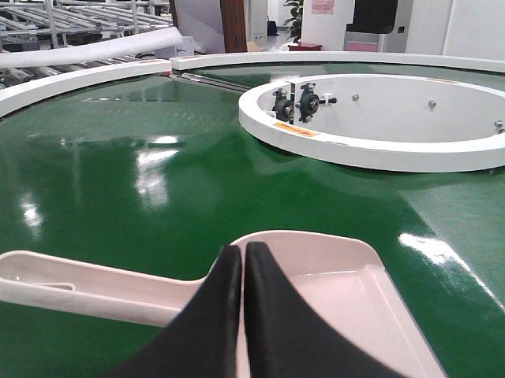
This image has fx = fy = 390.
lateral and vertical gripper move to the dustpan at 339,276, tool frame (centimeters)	right by 9 / down by 15
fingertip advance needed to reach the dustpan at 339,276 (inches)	8
